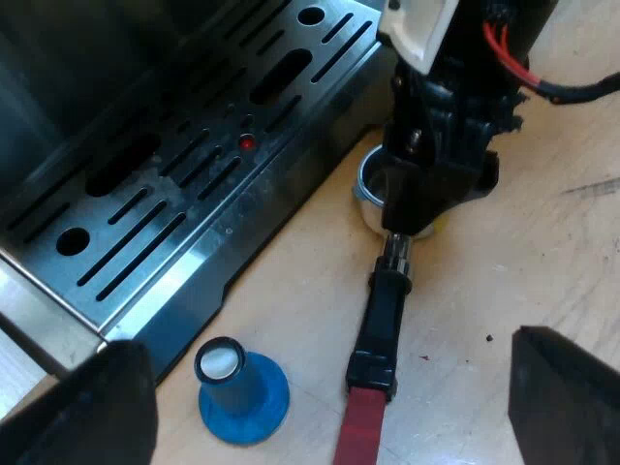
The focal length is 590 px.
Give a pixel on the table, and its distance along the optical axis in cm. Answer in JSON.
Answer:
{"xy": [504, 281], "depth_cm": 36.3}

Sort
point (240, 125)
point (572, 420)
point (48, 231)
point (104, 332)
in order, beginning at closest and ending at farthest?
point (572, 420) < point (104, 332) < point (48, 231) < point (240, 125)

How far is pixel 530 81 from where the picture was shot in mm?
240

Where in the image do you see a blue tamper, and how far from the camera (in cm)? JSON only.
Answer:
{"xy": [242, 387], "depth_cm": 28.6}

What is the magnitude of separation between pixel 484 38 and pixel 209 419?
0.23 meters

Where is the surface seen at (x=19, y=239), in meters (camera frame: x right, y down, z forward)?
(-0.170, -0.004, 0.338)

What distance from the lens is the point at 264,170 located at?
1.156ft

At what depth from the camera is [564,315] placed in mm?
349

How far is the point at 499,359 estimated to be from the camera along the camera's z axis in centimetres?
33.9

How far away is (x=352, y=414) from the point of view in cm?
30.6

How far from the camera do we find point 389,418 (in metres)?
0.33

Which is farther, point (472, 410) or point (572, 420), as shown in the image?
point (472, 410)

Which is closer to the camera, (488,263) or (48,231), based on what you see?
(48,231)

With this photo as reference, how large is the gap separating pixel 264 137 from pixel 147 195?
79mm

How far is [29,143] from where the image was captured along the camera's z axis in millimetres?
350

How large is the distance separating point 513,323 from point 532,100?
7.11 inches

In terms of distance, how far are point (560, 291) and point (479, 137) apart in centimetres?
14.8

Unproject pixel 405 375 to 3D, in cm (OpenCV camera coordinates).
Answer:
(5.0, 7.4, 33.9)

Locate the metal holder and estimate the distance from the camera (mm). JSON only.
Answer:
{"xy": [383, 320], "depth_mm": 330}

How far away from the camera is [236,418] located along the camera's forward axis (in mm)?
314
